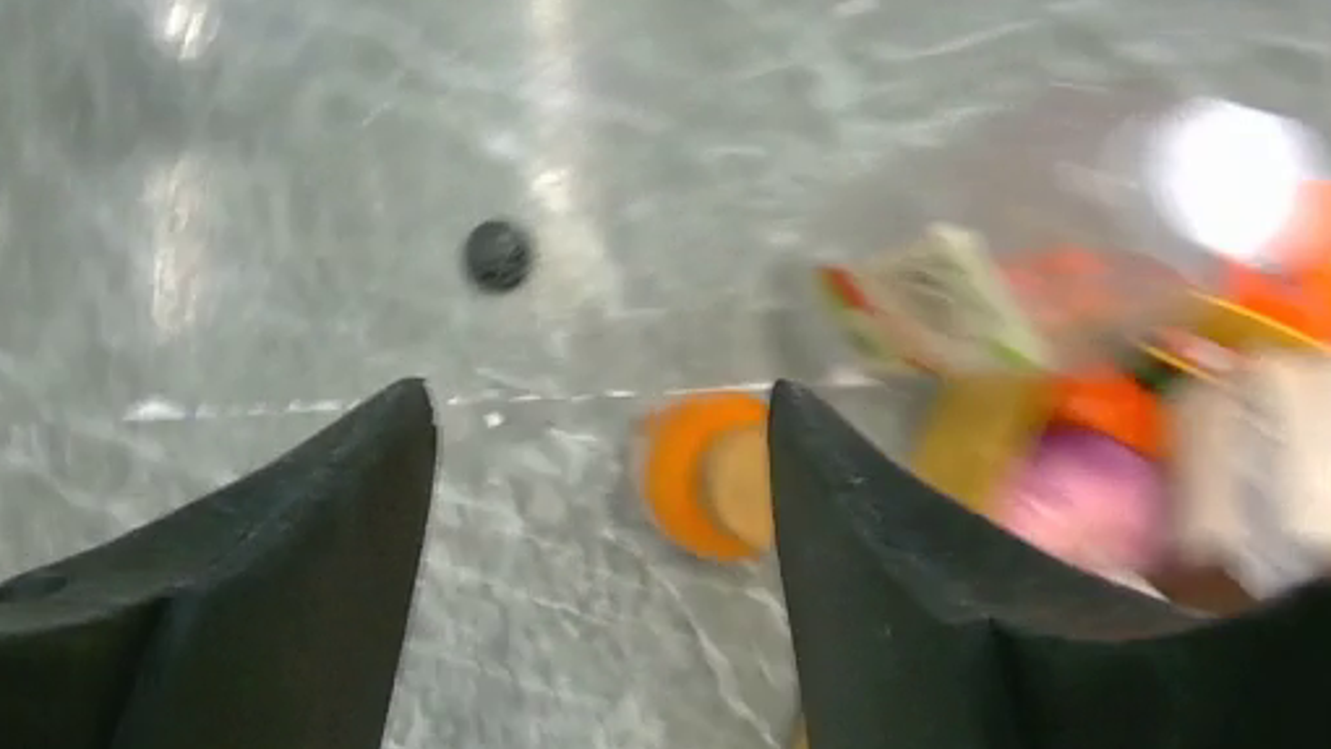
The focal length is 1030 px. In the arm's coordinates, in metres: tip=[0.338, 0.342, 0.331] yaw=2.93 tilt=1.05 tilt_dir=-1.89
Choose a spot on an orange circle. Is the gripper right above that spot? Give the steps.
Orange circle: at (713, 471)
Spot straight below the gripper: (496, 436)
Offset right in the picture ~ 0.065 m
Offset up in the picture ~ -0.013 m
Picture right, in the arm's axes = (cos(yaw), sin(yaw)) = (cos(2.93), sin(2.93)) = (-0.978, 0.210)
Picture up, in the arm's axes = (-sin(yaw), cos(yaw)) = (-0.210, -0.978)
Move = offset right * picture right + offset up * picture up = 0.065 * (-0.978, 0.210) + (-0.013) * (-0.210, -0.978) = (-0.061, 0.026) m
New position = tip + move = (0.338, 0.342) + (-0.061, 0.026) = (0.277, 0.368) m
Distance to move = sqrt((-0.061)**2 + 0.026**2) = 0.066 m
Lined up (within 0.02 m)? 0.066 >= 0.02, so no
